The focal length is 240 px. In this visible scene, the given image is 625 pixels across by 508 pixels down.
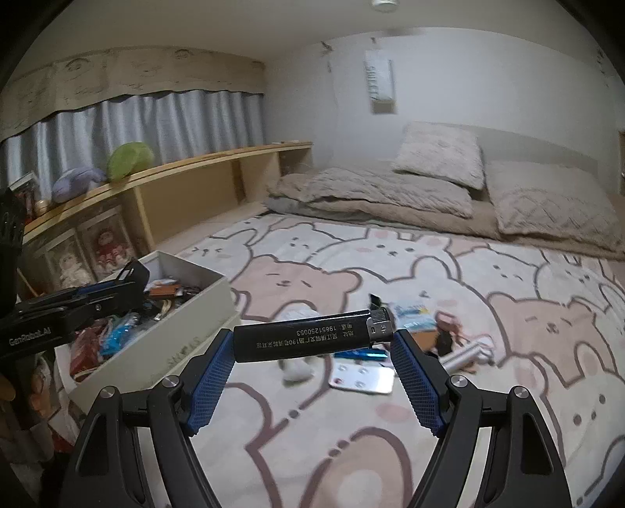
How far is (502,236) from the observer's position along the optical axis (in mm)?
642

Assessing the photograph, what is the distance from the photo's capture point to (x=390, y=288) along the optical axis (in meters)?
0.496

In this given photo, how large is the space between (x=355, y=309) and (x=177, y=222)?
0.865 m

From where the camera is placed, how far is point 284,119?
1.274 meters

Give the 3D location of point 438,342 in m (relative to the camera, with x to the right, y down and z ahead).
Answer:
(0.187, 0.110, 0.319)

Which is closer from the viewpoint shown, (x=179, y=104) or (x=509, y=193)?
(x=509, y=193)

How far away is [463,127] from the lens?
849mm

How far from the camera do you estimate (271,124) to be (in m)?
1.327

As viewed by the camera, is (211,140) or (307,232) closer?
(307,232)

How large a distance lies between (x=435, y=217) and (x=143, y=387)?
2.912 ft

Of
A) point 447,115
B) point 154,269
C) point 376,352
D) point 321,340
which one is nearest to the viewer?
point 321,340

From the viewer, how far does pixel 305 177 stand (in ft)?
3.391

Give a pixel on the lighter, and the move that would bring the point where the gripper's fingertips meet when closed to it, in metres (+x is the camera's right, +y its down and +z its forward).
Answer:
(312, 339), offset (-0.002, -0.003, -0.019)

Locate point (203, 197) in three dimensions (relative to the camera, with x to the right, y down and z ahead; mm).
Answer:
(-526, -340, 1018)

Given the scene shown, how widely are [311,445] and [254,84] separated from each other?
1650 mm

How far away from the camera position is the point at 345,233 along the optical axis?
788 millimetres

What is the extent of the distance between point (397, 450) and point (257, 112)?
1635 mm

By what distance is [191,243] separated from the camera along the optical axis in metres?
0.747
